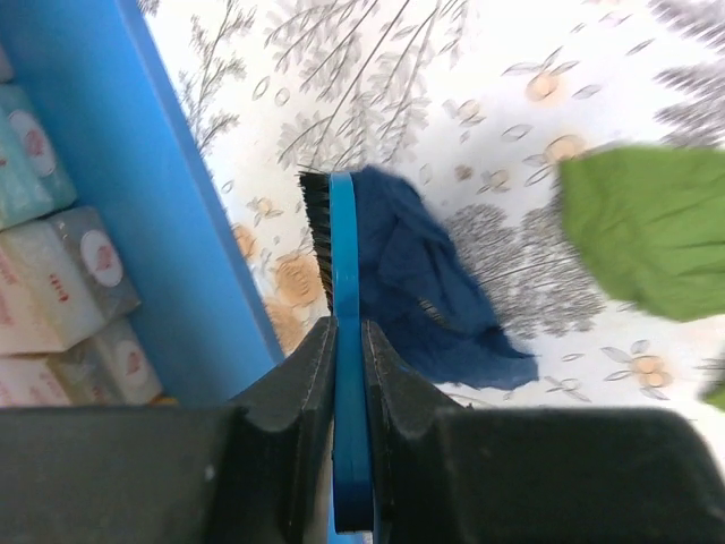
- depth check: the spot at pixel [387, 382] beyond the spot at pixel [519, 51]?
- no
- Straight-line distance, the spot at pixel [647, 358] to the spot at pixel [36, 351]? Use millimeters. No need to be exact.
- approximately 312 mm
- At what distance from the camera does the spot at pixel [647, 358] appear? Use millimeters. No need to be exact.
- approximately 181 mm
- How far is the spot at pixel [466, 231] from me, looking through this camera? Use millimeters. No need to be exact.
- approximately 189 mm
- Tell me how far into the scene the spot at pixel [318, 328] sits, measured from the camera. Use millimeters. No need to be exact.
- approximately 134 mm
